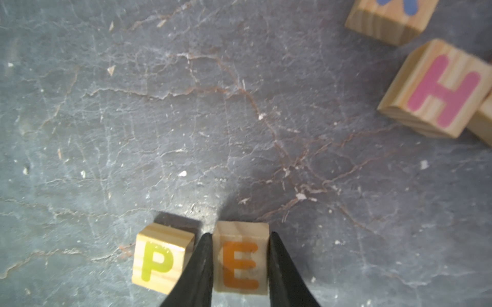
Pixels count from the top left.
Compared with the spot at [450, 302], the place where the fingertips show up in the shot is higher.
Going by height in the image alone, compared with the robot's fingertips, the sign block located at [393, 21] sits higher.
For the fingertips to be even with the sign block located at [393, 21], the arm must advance 3 cm.
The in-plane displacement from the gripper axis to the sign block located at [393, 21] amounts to 7 cm to the right and 10 cm up.
